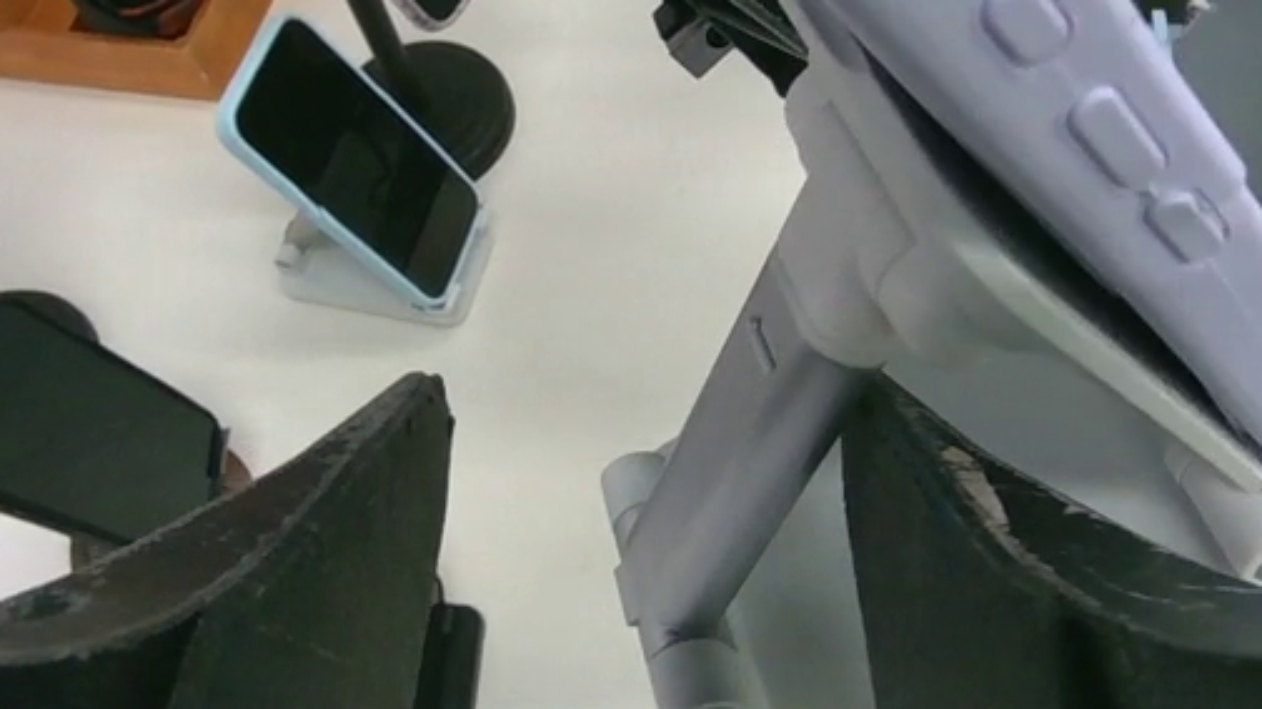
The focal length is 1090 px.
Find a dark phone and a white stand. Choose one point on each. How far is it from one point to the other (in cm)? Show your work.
Dark phone: at (66, 439), depth ≈ 41.5 cm
White stand: at (331, 281), depth ≈ 59.2 cm
Difference in the image plane ≈ 7.7 cm
Depth difference = 59.2 - 41.5 = 17.7 cm
Straight-line distance = sqrt(difference in the image plane^2 + depth difference^2) = sqrt(7.7^2 + 17.7^2) = 19.3 cm
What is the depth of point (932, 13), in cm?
7.5
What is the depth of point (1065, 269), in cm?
9.4
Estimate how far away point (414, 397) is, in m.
0.131
